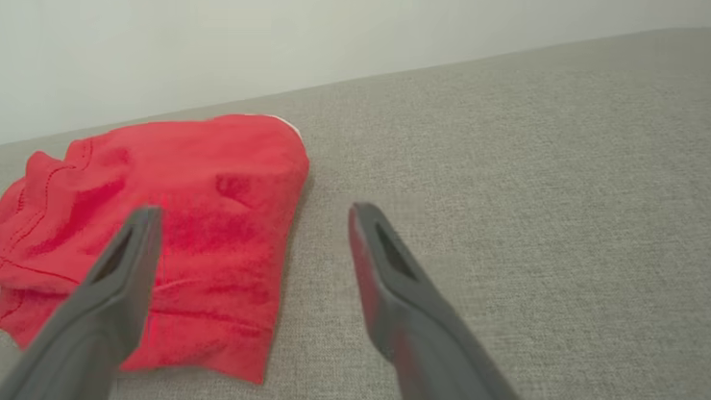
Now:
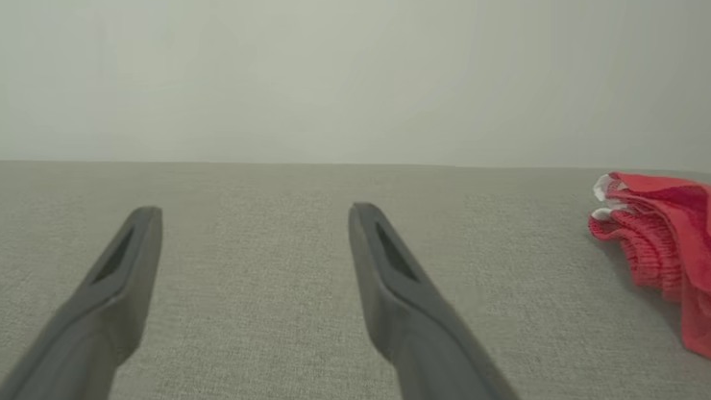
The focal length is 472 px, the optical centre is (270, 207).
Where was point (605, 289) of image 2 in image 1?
[578, 160]
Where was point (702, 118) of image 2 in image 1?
out of view
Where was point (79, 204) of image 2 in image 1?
hidden
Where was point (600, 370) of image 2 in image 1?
[573, 244]
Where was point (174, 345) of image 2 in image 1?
hidden
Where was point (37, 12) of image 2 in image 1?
out of view
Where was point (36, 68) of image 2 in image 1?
out of view
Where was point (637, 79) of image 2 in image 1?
out of view
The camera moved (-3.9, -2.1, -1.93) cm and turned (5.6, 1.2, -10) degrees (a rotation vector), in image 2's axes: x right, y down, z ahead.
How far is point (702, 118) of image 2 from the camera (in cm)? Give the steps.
In image 1: out of view, so can't triangulate
Depth ≈ 53.9 cm
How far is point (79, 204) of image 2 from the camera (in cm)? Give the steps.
In image 1: hidden, so can't triangulate
Depth ≈ 44.9 cm
